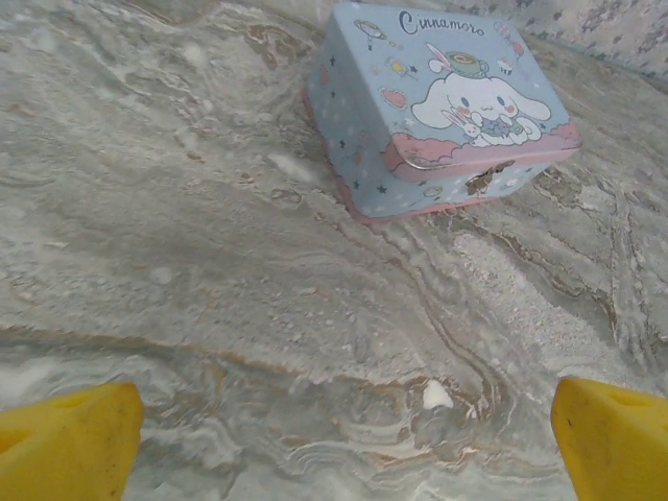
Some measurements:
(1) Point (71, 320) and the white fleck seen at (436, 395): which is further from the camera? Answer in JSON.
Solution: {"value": "white fleck seen at (436, 395)"}
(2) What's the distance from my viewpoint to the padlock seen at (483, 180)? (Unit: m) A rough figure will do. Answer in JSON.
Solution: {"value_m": 0.29}
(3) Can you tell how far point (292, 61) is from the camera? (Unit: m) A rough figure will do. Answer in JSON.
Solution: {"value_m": 0.33}
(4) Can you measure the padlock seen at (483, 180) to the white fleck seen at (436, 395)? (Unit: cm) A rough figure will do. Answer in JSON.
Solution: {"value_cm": 15}
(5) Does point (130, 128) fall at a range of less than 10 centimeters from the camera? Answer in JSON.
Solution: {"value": false}
